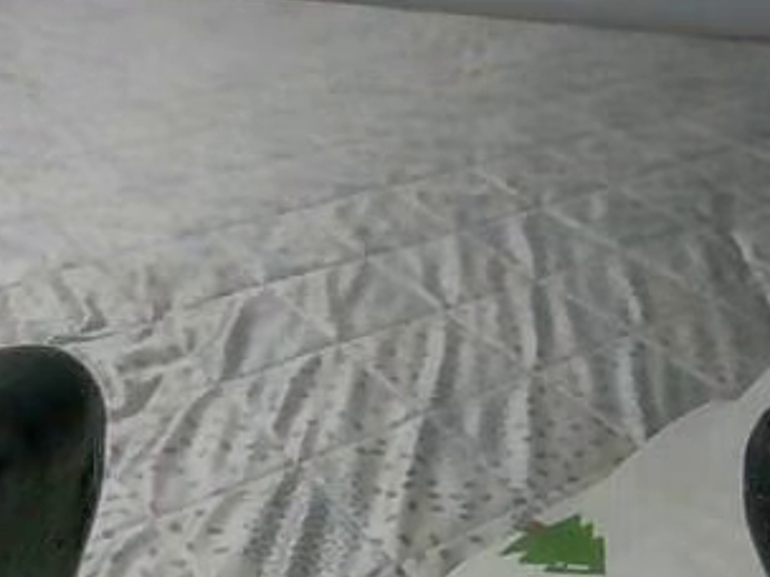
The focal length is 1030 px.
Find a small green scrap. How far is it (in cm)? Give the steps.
Location: (563, 547)
Edge pixels: (513, 542), (604, 547)
Size in the image = sqrt((604 - 513)^2 + (547 - 542)^2) = 91 px
Actual size ≈ 3.9 cm
Distance from the camera = focal length * actual size / size in the image = 1030 * 3.9 / 91 = 44.1 cm
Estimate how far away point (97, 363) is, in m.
0.706
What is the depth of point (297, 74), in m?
1.165
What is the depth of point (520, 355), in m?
0.738
